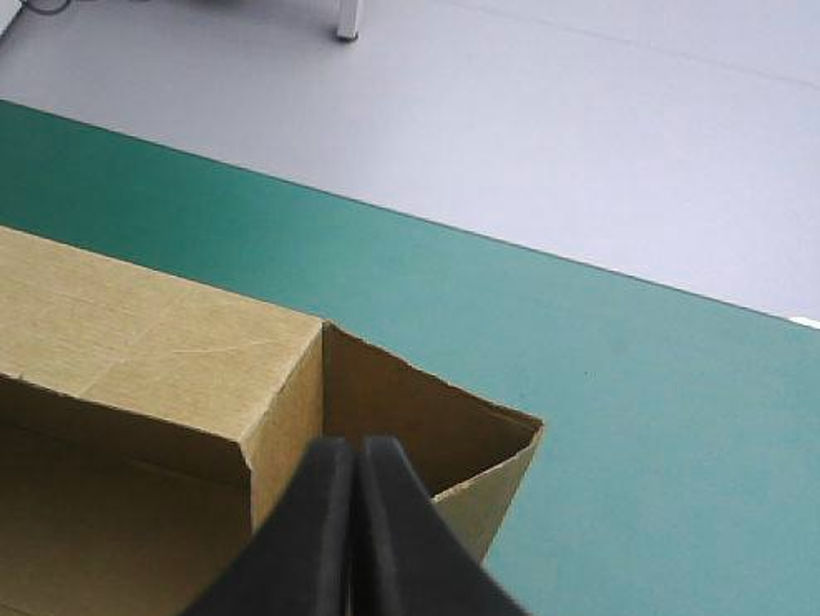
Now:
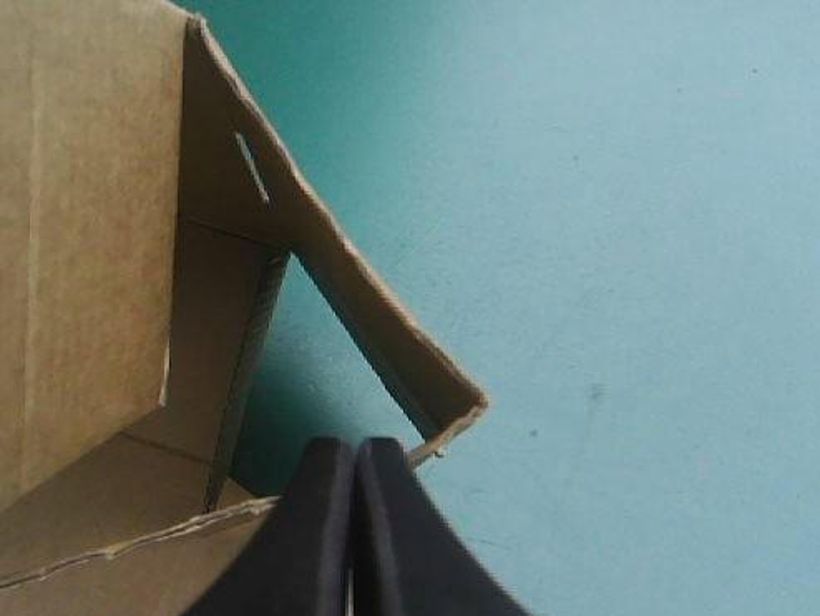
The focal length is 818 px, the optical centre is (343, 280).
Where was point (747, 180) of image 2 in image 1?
[570, 486]
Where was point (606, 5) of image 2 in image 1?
[456, 308]
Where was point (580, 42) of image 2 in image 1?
[433, 346]
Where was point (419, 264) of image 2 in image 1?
hidden
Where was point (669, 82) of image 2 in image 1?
[507, 386]
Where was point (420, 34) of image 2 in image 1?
hidden
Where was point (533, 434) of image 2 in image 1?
out of view
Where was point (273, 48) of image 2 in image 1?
hidden
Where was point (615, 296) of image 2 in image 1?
hidden
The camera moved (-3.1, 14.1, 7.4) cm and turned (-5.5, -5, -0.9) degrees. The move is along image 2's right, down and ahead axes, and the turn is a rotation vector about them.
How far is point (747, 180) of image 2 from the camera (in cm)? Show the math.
Same point in image 1: (570, 486)
Lens distortion: small
With the camera's turn undone = (570, 486) rotated by (5.5, 5, 0.9) degrees = (641, 413)
Parallax in y = 413 - 180 = 233 px
Pixels from centre = 413 - 280 = 133 px
Depth = (focal length × move down - pixels from centre × move ahead) / parallax = (818 × 14.1 - 133 × 7.4) / 233 = (11533.8 - 984.2) / 233 = 10549.6 / 233 = 45.3 cm
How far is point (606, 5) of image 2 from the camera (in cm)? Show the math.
Same point in image 1: (456, 308)
Lens distortion: small
With the camera's turn undone = (456, 308) rotated by (5.5, 5, 0.9) degrees = (530, 232)
Parallax in y = 232 - 5 = 227 px
Pixels from centre = 232 - 280 = -48 px
Depth = (focal length × move down - pixels from centre × move ahead) / parallax = (818 × 14.1 - (-48) × 7.4) / 227 = (11533.8 - (-355.2)) / 227 = 11889 / 227 = 52.4 cm
